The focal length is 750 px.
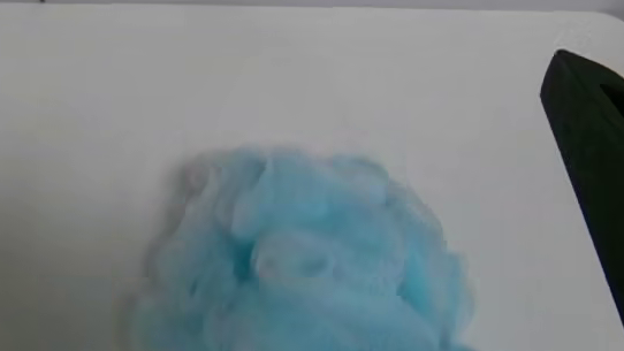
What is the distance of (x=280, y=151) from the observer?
45.8 cm

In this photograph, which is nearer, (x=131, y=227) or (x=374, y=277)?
(x=374, y=277)

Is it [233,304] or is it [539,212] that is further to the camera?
[539,212]

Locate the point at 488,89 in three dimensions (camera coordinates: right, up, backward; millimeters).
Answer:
(111, 56, -501)

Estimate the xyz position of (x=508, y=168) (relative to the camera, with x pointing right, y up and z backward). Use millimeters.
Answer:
(115, 5, -474)

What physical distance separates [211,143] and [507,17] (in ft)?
0.744

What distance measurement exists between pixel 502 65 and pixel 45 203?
1.002 feet

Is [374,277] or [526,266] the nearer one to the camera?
[374,277]

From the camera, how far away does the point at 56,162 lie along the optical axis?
43.2 centimetres

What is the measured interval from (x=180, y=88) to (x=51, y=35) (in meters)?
0.096

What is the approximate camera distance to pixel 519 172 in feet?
1.558

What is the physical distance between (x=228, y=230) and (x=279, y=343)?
5.3 cm

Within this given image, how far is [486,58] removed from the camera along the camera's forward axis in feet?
1.686

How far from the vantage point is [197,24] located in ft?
1.624

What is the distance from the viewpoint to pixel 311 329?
11.89 inches

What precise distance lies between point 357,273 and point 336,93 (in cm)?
19.7

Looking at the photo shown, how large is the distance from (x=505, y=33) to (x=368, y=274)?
0.908 ft

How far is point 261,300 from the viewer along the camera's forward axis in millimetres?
307

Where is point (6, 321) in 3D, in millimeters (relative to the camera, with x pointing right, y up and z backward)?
(-161, -78, -382)

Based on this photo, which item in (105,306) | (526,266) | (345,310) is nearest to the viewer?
(345,310)

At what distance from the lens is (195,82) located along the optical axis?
0.474m

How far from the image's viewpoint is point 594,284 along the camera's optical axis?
0.446m

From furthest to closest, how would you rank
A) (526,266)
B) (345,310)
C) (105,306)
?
(526,266) > (105,306) > (345,310)
